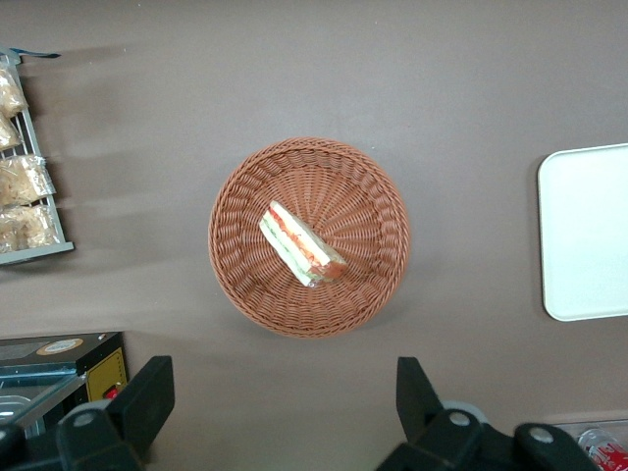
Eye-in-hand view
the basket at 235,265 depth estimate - 59.1 cm
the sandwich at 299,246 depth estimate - 50.8 cm
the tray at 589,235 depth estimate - 58.1 cm
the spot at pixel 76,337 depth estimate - 63.0 cm
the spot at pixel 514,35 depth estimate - 55.4 cm
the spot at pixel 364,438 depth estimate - 64.4 cm
